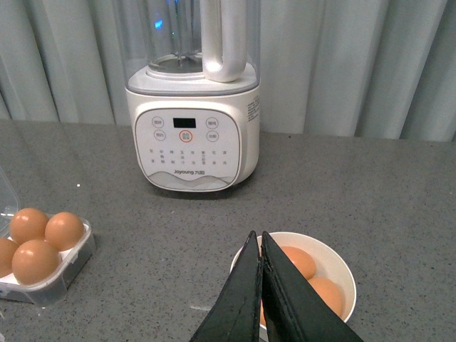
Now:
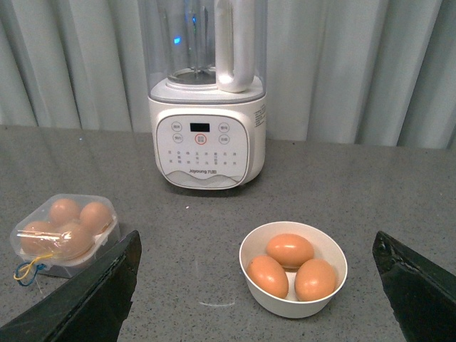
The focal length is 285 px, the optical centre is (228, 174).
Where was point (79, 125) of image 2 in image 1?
[57, 118]
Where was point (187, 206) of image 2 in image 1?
[173, 211]
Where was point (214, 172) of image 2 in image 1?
[202, 173]
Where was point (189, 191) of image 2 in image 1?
[174, 193]
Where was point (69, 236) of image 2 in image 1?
[30, 258]
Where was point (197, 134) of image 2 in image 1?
[181, 130]
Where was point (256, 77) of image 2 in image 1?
[248, 64]
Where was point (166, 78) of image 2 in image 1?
[146, 66]
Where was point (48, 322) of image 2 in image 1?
on the gripper
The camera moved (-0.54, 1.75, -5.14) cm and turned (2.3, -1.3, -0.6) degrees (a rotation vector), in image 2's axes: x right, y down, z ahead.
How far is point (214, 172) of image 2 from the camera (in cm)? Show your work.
Same point in image 1: (202, 173)
Lens distortion: small
Corrected for the turn = (202, 173) rotated by (-2.3, 1.3, 0.6) degrees = (208, 184)
Disparity in y = 184 - 172 = 12 px
Pixels from centre = 184 - 174 = 10 px
Depth = (focal length · move down - pixels from centre · move ahead) / disparity = (285 · 1.75 - 10 · (-5.14)) / 12 = (498.75 - (-51.4)) / 12 = 550.15 / 12 = 45.8 cm
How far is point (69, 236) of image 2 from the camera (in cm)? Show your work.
Same point in image 1: (30, 258)
Lens distortion: small
Corrected for the turn = (30, 258) rotated by (-2.3, 1.3, 0.6) degrees = (36, 267)
Disparity in x = 36 - 69 = -33 px
Pixels from centre = 36 - 228 = -192 px
Depth = (focal length · move right - pixels from centre · move ahead) / disparity = (285 · (-0.54) - (-192) · (-5.14)) / (-33) = (-153.9 - 986.88) / (-33) = -1140.78 / (-33) = 34.6 cm
